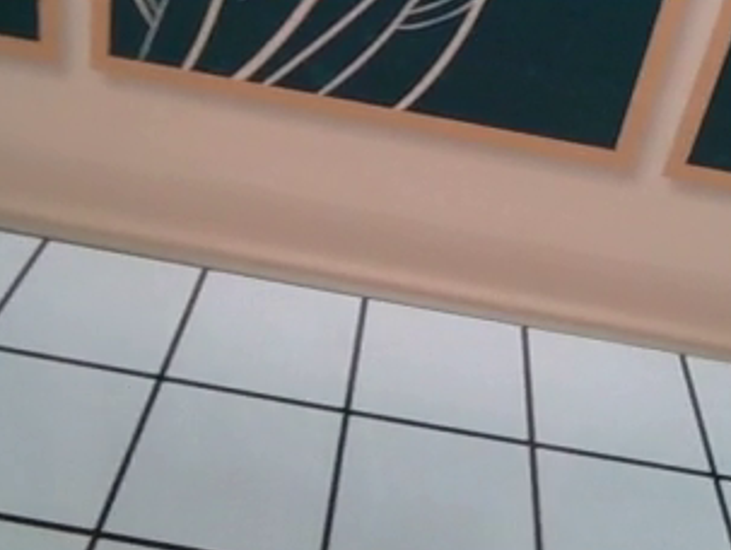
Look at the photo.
In this photo, of the spot at (x=61, y=425) and the spot at (x=27, y=75), the more distant one is the spot at (x=27, y=75).
In this photo, of the spot at (x=551, y=488) and the spot at (x=454, y=237), the more distant one is the spot at (x=454, y=237).
In this photo, of the spot at (x=20, y=348) and the spot at (x=519, y=271), the more distant one is the spot at (x=519, y=271).
Seen from the camera, the spot at (x=527, y=83) lies at a depth of 54 centimetres.
The spot at (x=20, y=348) and the spot at (x=527, y=83) sit about 32 centimetres from each other.
